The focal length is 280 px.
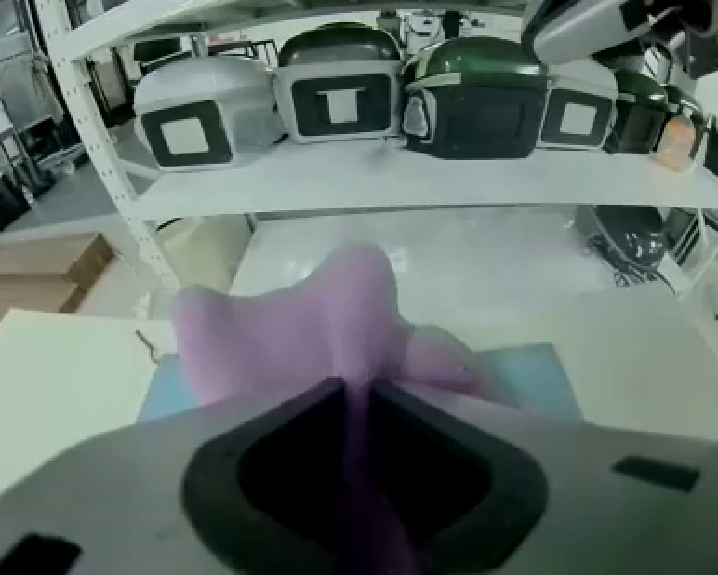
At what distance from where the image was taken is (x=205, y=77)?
424 millimetres

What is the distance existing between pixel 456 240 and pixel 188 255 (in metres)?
1.004

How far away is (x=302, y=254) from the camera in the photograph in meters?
1.084

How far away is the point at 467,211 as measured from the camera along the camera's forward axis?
3.880 feet

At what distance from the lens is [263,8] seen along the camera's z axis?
0.555 m

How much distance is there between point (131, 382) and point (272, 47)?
4.946m

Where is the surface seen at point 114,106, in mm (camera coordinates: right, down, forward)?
(-3725, -2600, 2855)

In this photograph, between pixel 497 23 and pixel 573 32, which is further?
pixel 497 23

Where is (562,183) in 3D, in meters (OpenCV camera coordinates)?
(0.451, -0.217, 0.511)

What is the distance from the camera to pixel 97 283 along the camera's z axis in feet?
4.265

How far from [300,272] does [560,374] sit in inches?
37.68

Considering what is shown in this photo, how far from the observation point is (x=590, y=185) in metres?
0.514

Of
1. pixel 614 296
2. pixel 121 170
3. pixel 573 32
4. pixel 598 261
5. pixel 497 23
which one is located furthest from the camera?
pixel 497 23

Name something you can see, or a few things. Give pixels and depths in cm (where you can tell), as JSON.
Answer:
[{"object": "notebook", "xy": [534, 373], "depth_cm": 12.8}, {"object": "cloth", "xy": [319, 335]}]

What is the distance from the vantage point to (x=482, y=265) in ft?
3.232

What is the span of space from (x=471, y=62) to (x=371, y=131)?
287 mm

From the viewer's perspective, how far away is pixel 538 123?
1.628ft

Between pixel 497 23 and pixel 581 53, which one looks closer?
pixel 581 53
